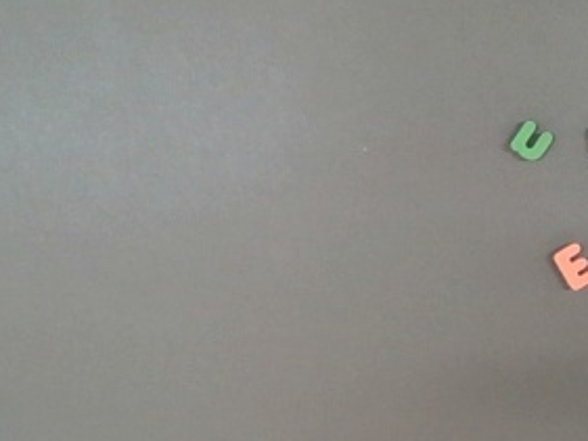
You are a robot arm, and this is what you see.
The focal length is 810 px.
**Please tell me the depth of point [377, 184] as seen from the camera.
A) 40 centimeters B) 90 centimeters C) 60 centimeters D) 26 centimeters**
C

**What's the distance from my viewpoint to point [289, 178]?
A) 33 centimeters B) 204 centimeters C) 60 centimeters D) 111 centimeters**
C

**How far is point [220, 51] from where the picture was taken?
A) 61 centimeters B) 28 centimeters C) 13 centimeters**
A

